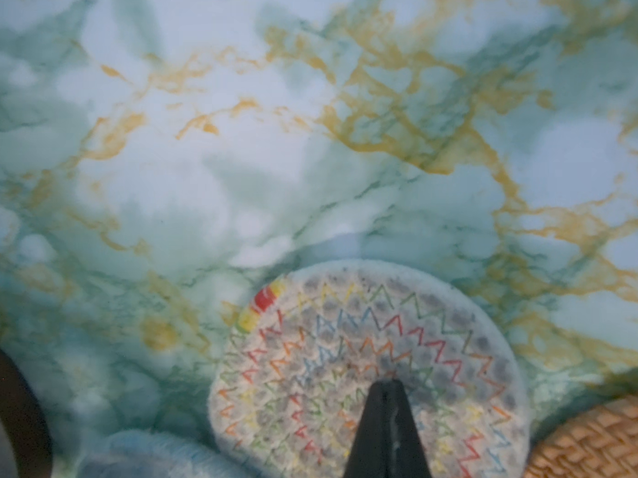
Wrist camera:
Compute the depth of the whitish coaster at [323, 361] in camera coordinates. In millimetres, please.
Answer: About 99 millimetres
How far does the camera sit from the point at [537, 276], in millimetres?
Answer: About 78 millimetres
30 millimetres — is the point at [359, 17] closer than that to the camera? (Y/N)
Answer: N
How far is the point at [23, 434] from where the picture was taken, in millimetres?
Answer: About 148 millimetres
Tell me the distance from the camera to the point at [614, 295]. In millimetres, please.
Answer: About 73 millimetres
Can you tell me which is farther away, the point at [193, 429] or the point at [151, 72]?
Answer: The point at [193, 429]
